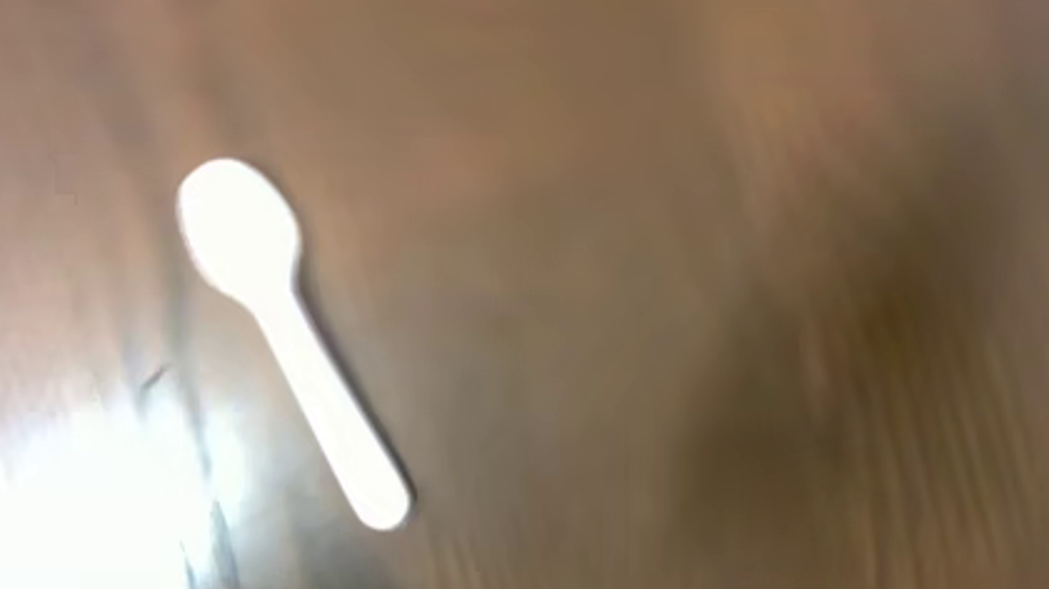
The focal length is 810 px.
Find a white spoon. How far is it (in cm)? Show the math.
Pixel: (236, 215)
Opposite edges: (206, 163), (388, 527)
Span in pixels = √((388 - 206)² + (527 - 163)²) = 407 px
True span ≈ 16.6 cm
Distance = focal length · true span / span in pixels = 810 · 16.6 / 407 = 33.0 cm
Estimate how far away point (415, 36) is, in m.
0.342
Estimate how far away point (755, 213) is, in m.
0.359
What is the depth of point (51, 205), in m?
0.322
